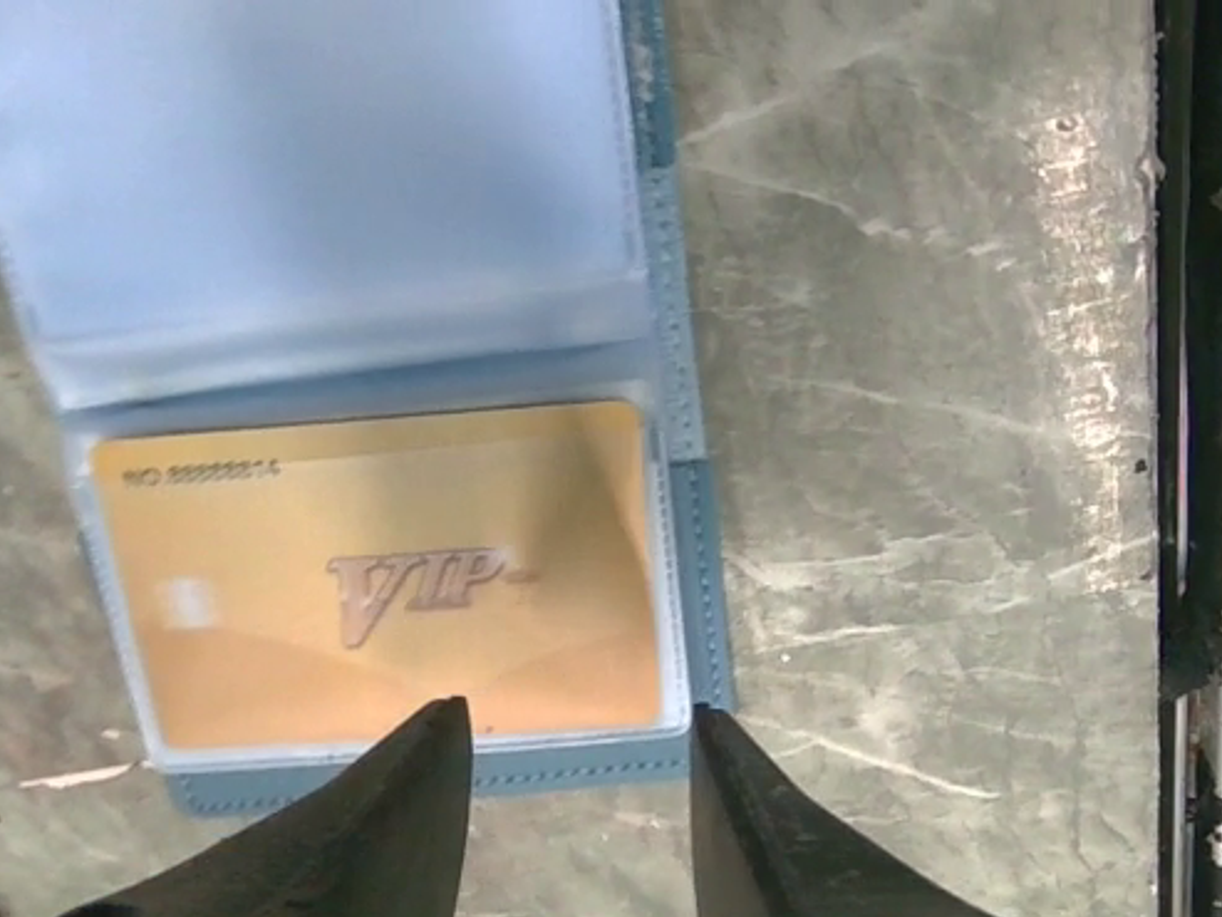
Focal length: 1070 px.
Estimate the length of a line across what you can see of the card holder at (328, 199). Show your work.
Physical size ≈ 9.9 cm
Edge pixels: (58, 410), (687, 345)
Size in pixels = sqrt((687 - 58)^2 + (410 - 345)^2) = 632 px
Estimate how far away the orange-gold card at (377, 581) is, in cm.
17.6
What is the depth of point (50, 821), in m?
0.218
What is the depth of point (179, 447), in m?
0.164
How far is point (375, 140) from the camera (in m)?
0.143
